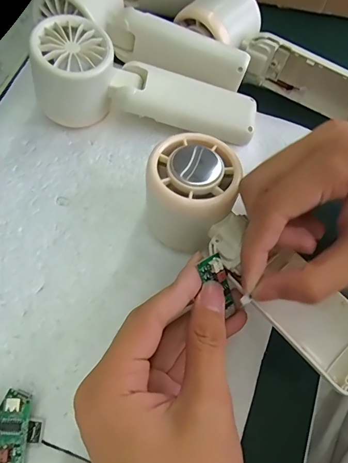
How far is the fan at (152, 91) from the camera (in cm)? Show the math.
Opposite edges: (29, 40), (246, 144)
Real size ≈ 18.1 cm
Size in the image = √((246 − 29)² + (144 − 40)²) = 241 px
Focal length ≈ 370 px
Distance from the camera = focal length × real size / size in the image = 370 × 18.1 / 241 = 27.8 cm
